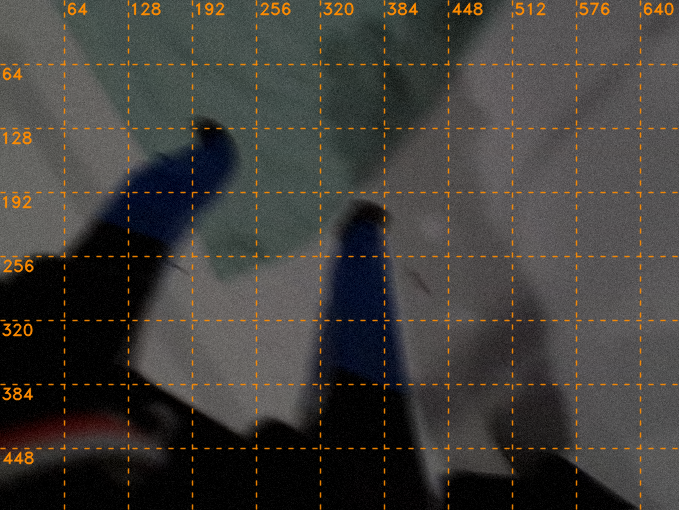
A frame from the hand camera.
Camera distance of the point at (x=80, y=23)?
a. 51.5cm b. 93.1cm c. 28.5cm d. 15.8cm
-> c.
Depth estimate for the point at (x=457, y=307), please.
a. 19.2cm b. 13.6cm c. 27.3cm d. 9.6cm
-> c.
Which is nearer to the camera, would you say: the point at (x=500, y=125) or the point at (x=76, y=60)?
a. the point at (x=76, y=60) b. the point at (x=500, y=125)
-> b.
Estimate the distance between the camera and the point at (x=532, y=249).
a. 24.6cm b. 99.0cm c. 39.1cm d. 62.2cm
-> a.
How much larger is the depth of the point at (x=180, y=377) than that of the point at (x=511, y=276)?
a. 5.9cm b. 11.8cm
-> b.
